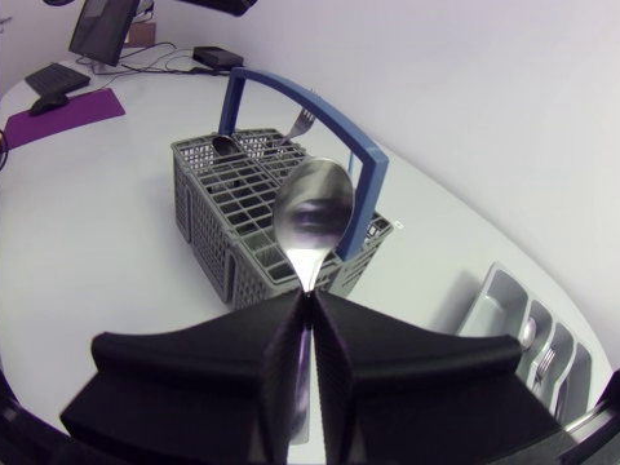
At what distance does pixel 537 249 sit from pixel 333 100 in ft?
2.335

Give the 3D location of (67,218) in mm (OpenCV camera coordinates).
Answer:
(-346, -14, 314)

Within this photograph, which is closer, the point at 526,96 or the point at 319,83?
the point at 526,96

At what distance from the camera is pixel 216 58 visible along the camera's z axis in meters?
0.917

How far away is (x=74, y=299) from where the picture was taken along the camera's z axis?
0.245m

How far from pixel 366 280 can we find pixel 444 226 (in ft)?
0.845

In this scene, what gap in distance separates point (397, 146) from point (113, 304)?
2.388ft

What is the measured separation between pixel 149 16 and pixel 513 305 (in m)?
1.743

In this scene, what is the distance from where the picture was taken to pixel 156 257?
0.324m

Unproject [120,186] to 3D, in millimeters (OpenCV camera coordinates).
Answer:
(-299, -69, 391)

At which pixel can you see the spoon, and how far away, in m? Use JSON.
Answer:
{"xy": [314, 213], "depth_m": 0.106}

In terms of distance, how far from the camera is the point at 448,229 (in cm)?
54.1

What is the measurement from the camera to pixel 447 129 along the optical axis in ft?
2.060

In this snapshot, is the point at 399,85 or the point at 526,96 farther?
the point at 399,85

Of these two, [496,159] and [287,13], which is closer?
[496,159]

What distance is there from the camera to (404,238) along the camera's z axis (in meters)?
0.478

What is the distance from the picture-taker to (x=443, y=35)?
52.7cm

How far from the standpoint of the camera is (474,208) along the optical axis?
649mm
